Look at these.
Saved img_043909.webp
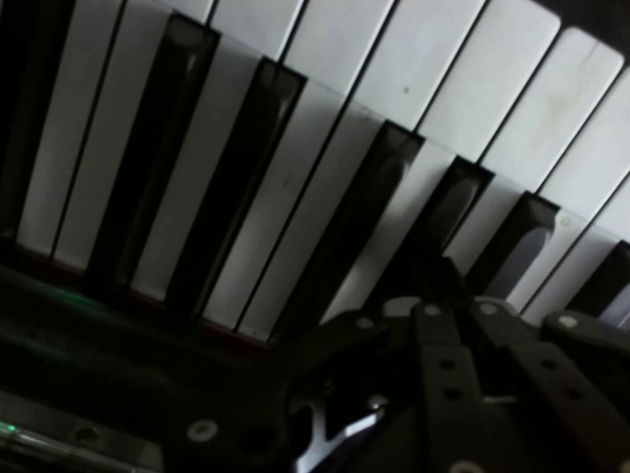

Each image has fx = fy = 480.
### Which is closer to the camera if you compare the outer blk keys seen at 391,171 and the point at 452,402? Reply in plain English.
Should be the point at 452,402.

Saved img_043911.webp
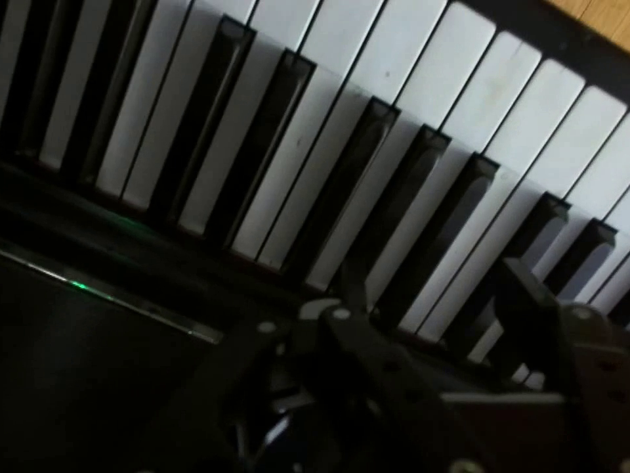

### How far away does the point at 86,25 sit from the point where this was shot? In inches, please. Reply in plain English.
I'd say 8 inches.

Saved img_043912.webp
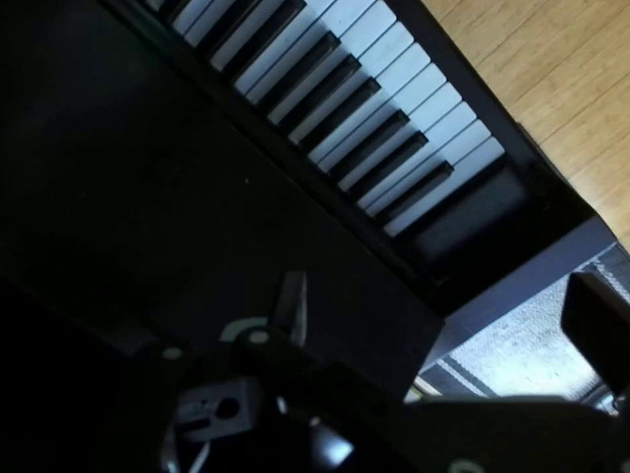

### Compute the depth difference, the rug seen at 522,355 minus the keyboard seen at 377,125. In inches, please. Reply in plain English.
The rug seen at 522,355 sits 26 inches further back.

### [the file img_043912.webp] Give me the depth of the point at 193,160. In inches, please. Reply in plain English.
I'd say 15 inches.

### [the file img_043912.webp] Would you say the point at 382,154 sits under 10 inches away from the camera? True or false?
false

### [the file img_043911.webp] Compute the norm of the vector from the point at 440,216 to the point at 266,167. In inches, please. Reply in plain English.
About 3 inches, straight-line.

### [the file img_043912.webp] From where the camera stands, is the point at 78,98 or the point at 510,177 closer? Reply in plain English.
The point at 78,98 is nearer.

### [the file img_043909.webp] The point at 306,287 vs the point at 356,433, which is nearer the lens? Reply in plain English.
The point at 356,433 sits closer.

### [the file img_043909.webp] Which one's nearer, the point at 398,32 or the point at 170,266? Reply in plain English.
Should be the point at 398,32.

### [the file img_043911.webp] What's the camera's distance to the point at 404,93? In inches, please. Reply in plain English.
The camera is 8 inches from the point at 404,93.

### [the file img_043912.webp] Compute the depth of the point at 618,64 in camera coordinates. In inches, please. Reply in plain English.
45 inches, roughly.

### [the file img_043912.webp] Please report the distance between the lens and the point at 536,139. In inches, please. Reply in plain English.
About 49 inches from the camera.

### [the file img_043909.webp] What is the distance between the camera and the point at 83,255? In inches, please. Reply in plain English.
7 inches, roughly.

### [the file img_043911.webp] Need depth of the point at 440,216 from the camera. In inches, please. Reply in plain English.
Close to 9 inches.

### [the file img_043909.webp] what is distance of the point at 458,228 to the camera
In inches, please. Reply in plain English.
6 inches, roughly.

